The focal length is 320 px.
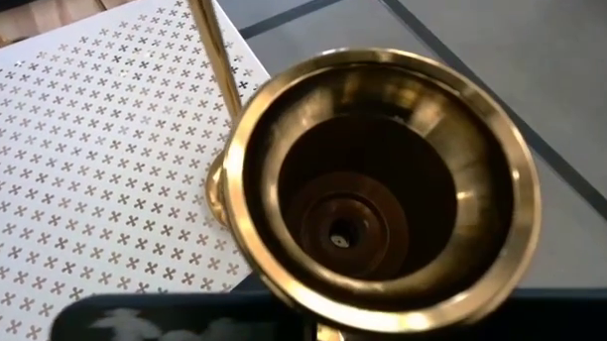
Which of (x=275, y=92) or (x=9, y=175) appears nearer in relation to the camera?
(x=275, y=92)

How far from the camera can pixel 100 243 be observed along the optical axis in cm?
18.0

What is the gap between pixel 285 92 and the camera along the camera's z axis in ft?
0.244

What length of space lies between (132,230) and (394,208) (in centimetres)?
15.3

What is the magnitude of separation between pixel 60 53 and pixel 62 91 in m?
0.036

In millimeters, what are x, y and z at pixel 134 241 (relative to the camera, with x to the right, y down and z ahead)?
(-96, 40, 181)

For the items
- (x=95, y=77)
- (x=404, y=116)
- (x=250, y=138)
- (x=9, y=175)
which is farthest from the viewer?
(x=95, y=77)

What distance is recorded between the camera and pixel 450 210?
0.083 meters

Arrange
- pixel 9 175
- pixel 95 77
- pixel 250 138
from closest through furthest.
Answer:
pixel 250 138, pixel 9 175, pixel 95 77

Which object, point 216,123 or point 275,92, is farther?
point 216,123

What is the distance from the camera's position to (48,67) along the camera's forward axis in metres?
0.230

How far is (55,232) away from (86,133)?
0.066 m

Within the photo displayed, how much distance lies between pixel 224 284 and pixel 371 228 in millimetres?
106

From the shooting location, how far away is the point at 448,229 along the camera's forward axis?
81mm

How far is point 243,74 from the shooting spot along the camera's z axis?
229 mm

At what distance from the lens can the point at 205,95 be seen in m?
0.222

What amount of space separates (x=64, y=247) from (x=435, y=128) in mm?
202

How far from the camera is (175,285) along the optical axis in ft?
0.562

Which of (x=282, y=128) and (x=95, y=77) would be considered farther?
(x=95, y=77)

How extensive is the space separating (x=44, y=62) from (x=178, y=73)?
10.0cm

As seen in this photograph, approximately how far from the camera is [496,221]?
0.070m

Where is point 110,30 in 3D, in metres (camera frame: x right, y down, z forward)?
(-0.148, -0.108, 0.245)

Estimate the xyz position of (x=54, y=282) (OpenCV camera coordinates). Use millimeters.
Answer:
(-135, 61, 172)
